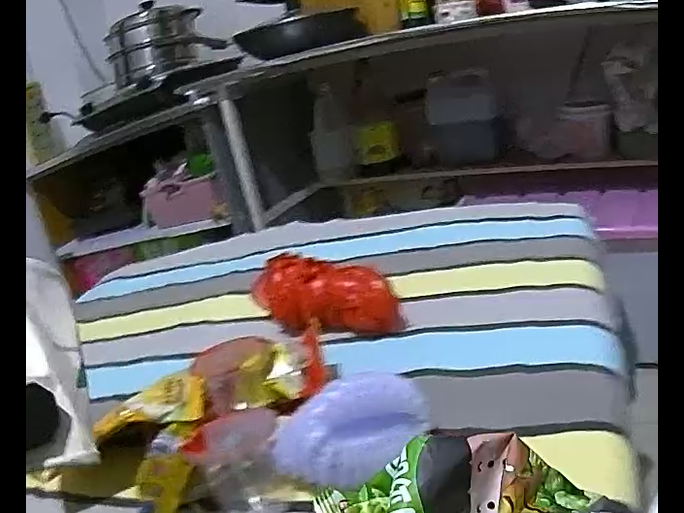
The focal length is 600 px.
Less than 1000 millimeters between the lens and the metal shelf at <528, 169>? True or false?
false
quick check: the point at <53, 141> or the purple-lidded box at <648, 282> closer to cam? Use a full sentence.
Between the point at <53, 141> and the purple-lidded box at <648, 282>, the one that comes first in depth is the purple-lidded box at <648, 282>.
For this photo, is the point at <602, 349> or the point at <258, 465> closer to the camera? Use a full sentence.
The nearer to the camera, of the point at <602, 349> and the point at <258, 465>, is the point at <258, 465>.
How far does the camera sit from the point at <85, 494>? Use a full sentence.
Measured from the camera, the point at <85, 494> is 315 millimeters away.
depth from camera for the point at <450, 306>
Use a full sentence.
The estimated depth of the point at <450, 306> from the camera is 408 millimeters.
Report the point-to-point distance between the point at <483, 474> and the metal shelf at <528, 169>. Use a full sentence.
From the point at <483, 474> to the metal shelf at <528, 169> it is 1255 millimeters.
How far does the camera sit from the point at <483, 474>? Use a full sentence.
Relative to the camera, the point at <483, 474> sits at a depth of 109 millimeters.
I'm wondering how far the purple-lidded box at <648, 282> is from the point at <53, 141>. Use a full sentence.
The distance separating the point at <53, 141> and the purple-lidded box at <648, 282> is roughly 1557 millimeters.
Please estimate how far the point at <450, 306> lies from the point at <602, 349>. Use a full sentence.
As the crow flies, the point at <450, 306> to the point at <602, 349> is 119 millimeters.
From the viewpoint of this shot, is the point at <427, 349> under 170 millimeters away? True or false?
false
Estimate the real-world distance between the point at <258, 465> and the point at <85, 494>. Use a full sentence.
The Euclidean distance from the point at <258, 465> to the point at <85, 494> measures 139 millimeters.
